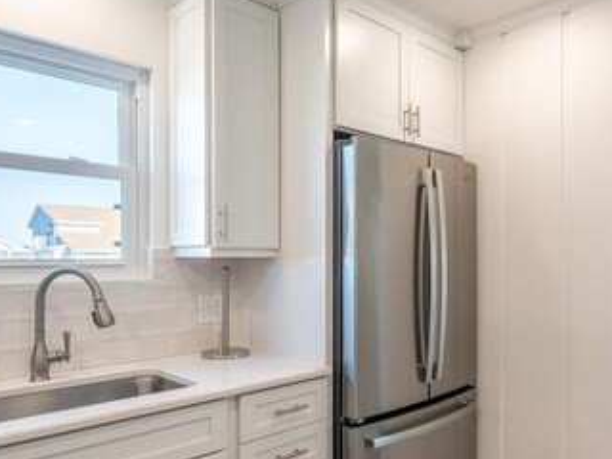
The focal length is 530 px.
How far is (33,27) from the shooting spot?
2.27 meters

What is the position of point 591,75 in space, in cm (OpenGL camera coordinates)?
(129, 69, -232)

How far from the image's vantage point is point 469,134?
2810mm

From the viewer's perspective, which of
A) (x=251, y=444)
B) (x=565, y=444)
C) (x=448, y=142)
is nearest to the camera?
(x=251, y=444)

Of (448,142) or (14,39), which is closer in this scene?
(14,39)

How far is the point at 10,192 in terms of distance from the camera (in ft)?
7.31

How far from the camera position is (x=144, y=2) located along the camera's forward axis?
2564 millimetres

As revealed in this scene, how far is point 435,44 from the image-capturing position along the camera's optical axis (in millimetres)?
2734

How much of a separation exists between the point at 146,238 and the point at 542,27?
6.88ft

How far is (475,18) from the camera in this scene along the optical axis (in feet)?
8.87

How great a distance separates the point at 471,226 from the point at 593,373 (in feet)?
3.01

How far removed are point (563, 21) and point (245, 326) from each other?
2.08 meters

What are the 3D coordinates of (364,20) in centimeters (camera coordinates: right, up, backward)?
(27, 90, -242)

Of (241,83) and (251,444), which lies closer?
(251,444)

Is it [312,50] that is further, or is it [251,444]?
[312,50]

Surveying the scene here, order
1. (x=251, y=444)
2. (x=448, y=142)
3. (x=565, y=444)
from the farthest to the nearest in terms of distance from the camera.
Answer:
(x=448, y=142)
(x=565, y=444)
(x=251, y=444)

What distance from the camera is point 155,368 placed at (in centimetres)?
224

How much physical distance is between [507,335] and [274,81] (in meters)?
1.65

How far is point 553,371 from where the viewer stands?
232cm

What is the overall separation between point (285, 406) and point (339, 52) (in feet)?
4.79

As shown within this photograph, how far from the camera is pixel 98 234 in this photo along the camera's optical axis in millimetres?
2409

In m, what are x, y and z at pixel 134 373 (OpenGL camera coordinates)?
(-0.67, -0.59, -2.17)

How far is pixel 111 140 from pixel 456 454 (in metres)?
2.15
